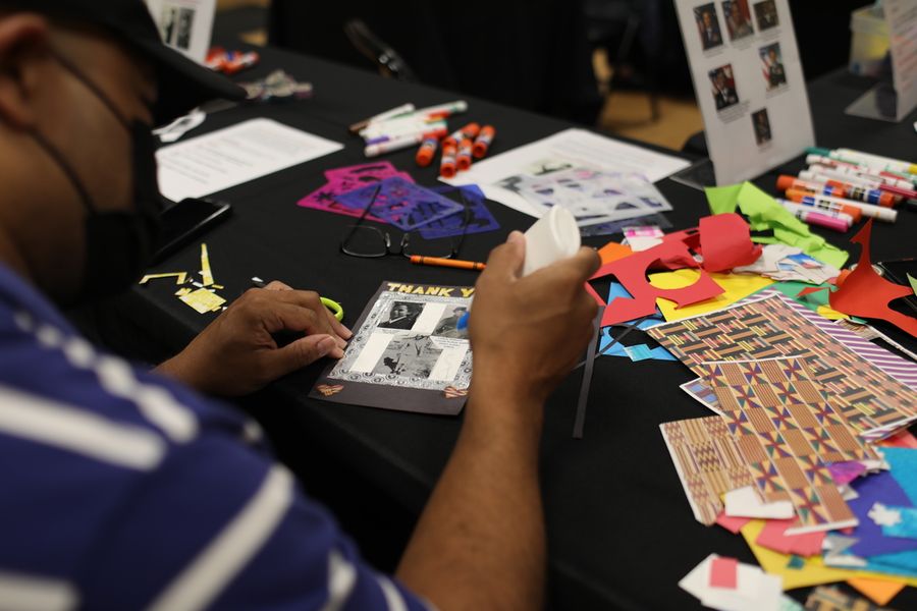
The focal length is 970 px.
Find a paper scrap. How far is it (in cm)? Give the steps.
Pixel: (772, 220)
Edge pixels: (710, 187), (845, 261)
Apparent span = sqrt((845 - 710)^2 + (261 - 187)^2) = 154 px
Actual span: about 16.9 cm
Distance from the camera = focal length * actual span / apparent span = 970 * 16.9 / 154 = 106.4 cm
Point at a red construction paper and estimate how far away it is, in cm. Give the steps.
Pixel: (646, 289)
Edge pixels: (592, 295), (703, 272)
Apparent span = sqrt((703 - 592)^2 + (295 - 272)^2) = 113 px
Actual span: about 11.2 cm
Distance from the camera = focal length * actual span / apparent span = 970 * 11.2 / 113 = 96.1 cm
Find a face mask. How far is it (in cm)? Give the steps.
Pixel: (116, 228)
Edge pixels: (106, 96), (118, 291)
Apparent span = sqrt((118 - 106)^2 + (291 - 96)^2) = 195 px
Actual span: about 14.5 cm
Distance from the camera = focal length * actual span / apparent span = 970 * 14.5 / 195 = 72.1 cm
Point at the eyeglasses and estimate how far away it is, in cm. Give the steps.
Pixel: (406, 247)
Edge pixels: (340, 242), (464, 236)
Apparent span = sqrt((464 - 340)^2 + (242 - 236)^2) = 124 px
Actual span: about 13.5 cm
Distance from the camera = focal length * actual span / apparent span = 970 * 13.5 / 124 = 105.6 cm
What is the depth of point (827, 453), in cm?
76.8
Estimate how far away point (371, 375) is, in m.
0.871
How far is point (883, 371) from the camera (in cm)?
83.8
